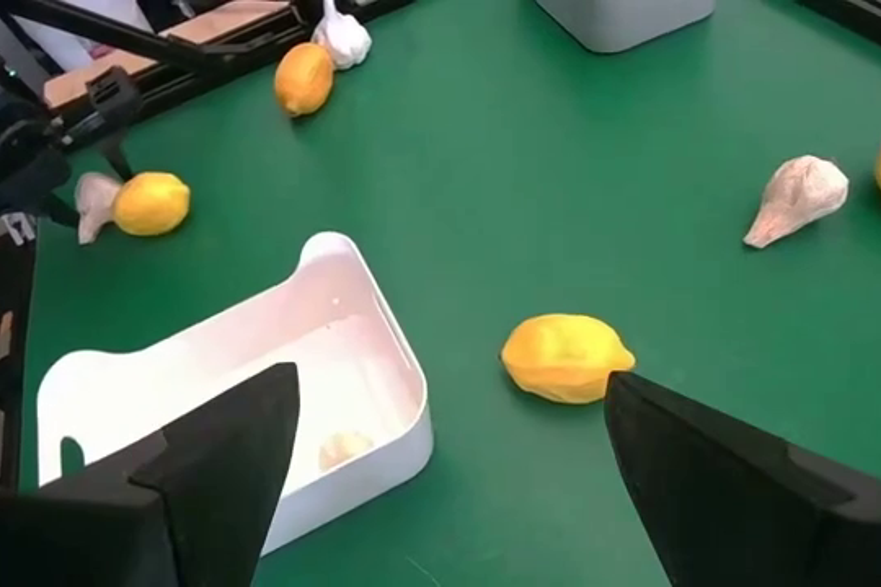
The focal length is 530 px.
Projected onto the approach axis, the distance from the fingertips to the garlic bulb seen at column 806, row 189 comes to 22.4 cm.
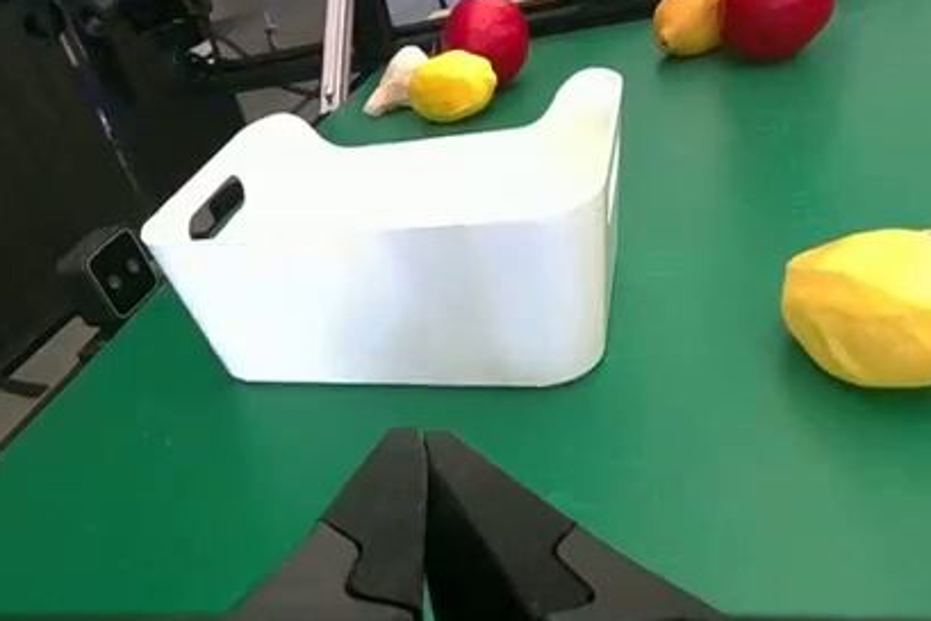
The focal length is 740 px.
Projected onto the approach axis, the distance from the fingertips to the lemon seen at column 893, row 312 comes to 11.2 cm.
